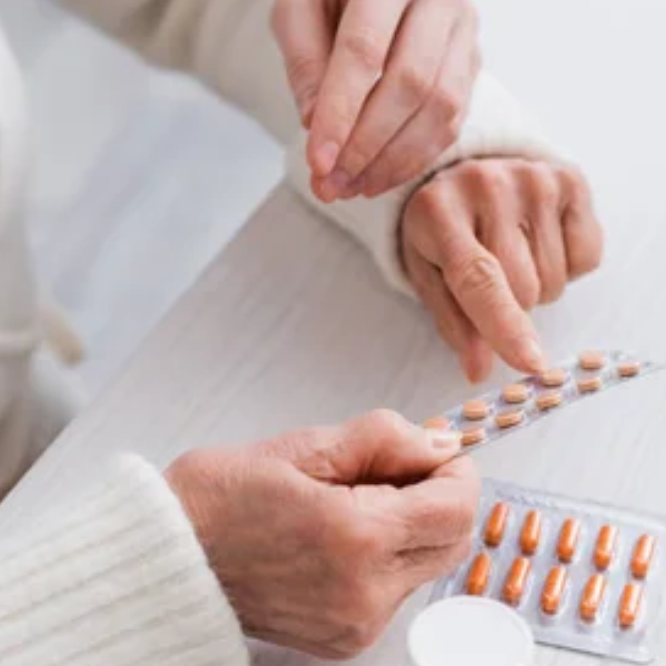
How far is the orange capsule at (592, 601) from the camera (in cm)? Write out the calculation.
Opposite edges: (600, 572), (585, 623)
True span ≈ 2.1 cm
Span in the image = √((600 − 585)² + (623 − 572)²) = 53 px
Focal length ≈ 1670 px
Depth = focal length × true span ÷ span in the image = 1670 × 2.1 ÷ 53 = 66.2 cm
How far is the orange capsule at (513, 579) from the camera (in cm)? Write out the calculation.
Opposite edges: (524, 556), (507, 605)
True span ≈ 2.1 cm
Span in the image = √((524 − 507)² + (605 − 556)²) = 52 px
Depth = focal length × true span ÷ span in the image = 1670 × 2.1 ÷ 52 = 67.4 cm
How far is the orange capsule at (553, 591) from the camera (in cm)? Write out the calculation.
Opposite edges: (558, 565), (547, 616)
True span ≈ 2.1 cm
Span in the image = √((558 − 547)² + (616 − 565)²) = 52 px
Depth = focal length × true span ÷ span in the image = 1670 × 2.1 ÷ 52 = 67.4 cm
